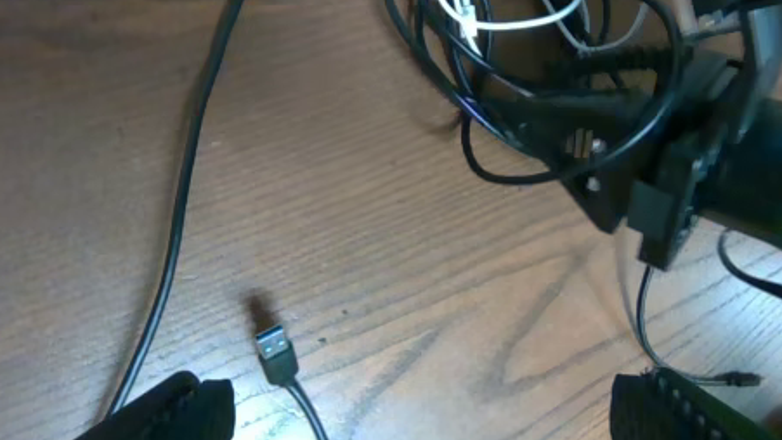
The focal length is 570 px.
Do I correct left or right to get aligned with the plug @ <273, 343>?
left
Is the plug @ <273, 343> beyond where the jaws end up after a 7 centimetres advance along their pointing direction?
Yes
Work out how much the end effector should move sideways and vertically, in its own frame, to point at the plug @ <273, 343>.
Left by 7.0 centimetres, down by 9.8 centimetres
